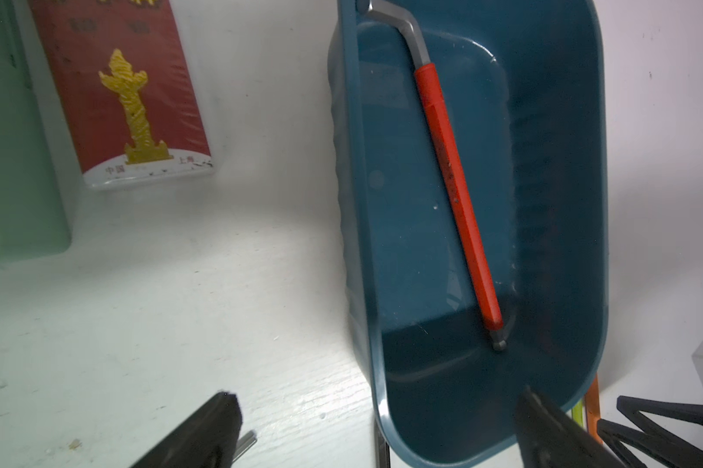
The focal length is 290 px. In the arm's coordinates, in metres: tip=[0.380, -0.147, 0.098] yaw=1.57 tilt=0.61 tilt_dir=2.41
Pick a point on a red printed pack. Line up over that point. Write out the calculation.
Red printed pack: at (104, 24)
Spot straight below the gripper: (316, 324)
Error right in the picture ≈ -0.090 m
Error up in the picture ≈ 0.133 m
Picture right, in the arm's axes = (cos(yaw), sin(yaw)) = (cos(1.57), sin(1.57)) = (0.001, 1.000)
Picture up, in the arm's axes = (-sin(yaw), cos(yaw)) = (-1.000, 0.001)
Move = error right × picture right + error up × picture up = -0.090 × (0.001, 1.000) + 0.133 × (-1.000, 0.001) = (-0.133, -0.090) m
New position = tip + move = (0.380, -0.147) + (-0.133, -0.090) = (0.247, -0.237) m
Distance to move = √((-0.133)² + (-0.090)²) = 0.161 m
Lined up to begin with (within 0.02 m)? 0.161 ≥ 0.02, so no
